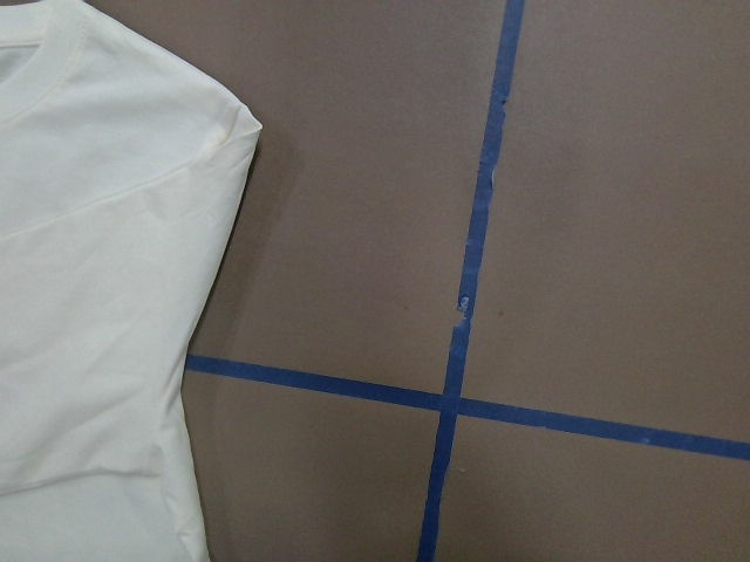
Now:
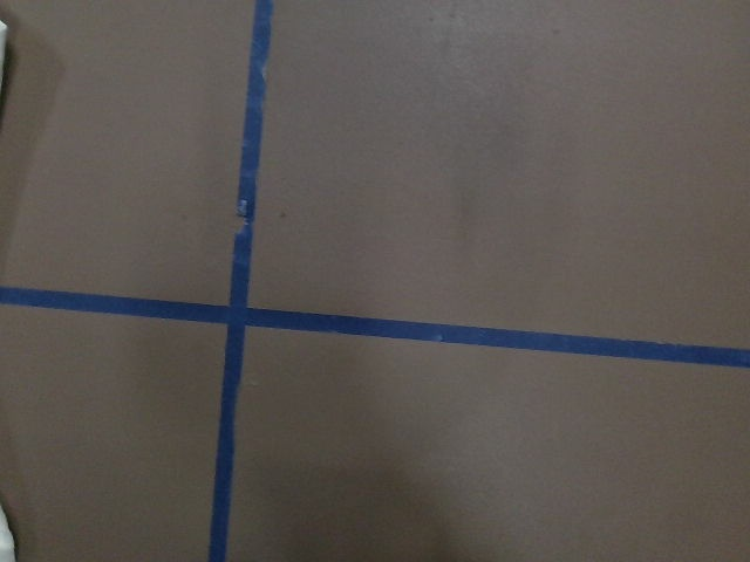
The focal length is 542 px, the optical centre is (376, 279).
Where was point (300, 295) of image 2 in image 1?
[512, 389]
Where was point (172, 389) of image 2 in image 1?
[382, 469]
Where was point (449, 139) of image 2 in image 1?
[669, 251]
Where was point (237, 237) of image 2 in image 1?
[455, 330]
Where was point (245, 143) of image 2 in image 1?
[470, 243]
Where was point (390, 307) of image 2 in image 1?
[600, 407]
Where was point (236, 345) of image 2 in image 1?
[446, 432]
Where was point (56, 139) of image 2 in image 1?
[291, 229]
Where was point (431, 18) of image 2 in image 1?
[659, 135]
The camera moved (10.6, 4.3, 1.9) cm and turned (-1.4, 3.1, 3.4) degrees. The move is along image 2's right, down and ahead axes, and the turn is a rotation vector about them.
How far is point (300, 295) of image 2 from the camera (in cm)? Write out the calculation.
Same point in image 1: (512, 389)
Lens distortion: small
With the camera's turn undone = (512, 389) rotated by (1.4, -3.1, -3.4) degrees = (486, 367)
Shift in x = 486 - 300 = 186 px
Pixels from centre = 486 - 376 = 110 px
Depth = (focal length * move right - pixels from centre * move ahead) / shift = (542 * 10.6 - 110 * 1.9) / 186 = (5745.2 - 209) / 186 = 5536.2 / 186 = 29.8 cm
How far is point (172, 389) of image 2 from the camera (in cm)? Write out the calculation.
Same point in image 1: (382, 469)
Lens distortion: small
With the camera's turn undone = (382, 469) rotated by (1.4, -3.1, -3.4) degrees = (364, 454)
Shift in x = 364 - 172 = 192 px
Pixels from centre = 364 - 376 = -12 px
Depth = (focal length * move right - pixels from centre * move ahead) / shift = (542 * 10.6 - (-12) * 1.9) / 192 = (5745.2 - (-22.8)) / 192 = 5768 / 192 = 30.0 cm
